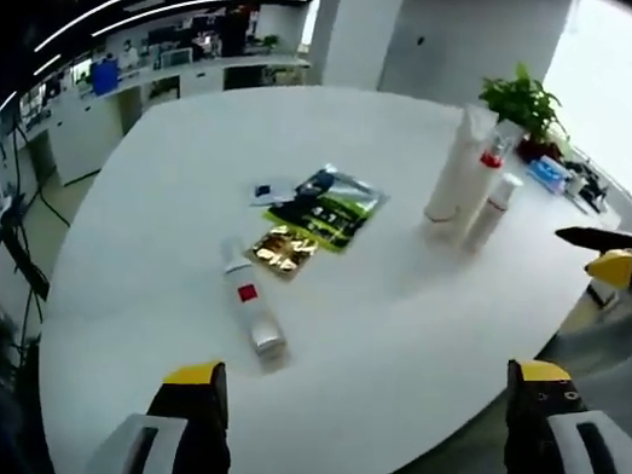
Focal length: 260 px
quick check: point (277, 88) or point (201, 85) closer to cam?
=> Point (277, 88).
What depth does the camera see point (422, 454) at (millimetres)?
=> 133 millimeters.
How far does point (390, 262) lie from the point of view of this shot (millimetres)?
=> 282 millimeters.
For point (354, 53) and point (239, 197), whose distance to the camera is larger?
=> Point (354, 53).
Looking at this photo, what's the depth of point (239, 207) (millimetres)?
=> 333 millimeters.
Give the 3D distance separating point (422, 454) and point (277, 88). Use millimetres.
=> 1118 millimeters.
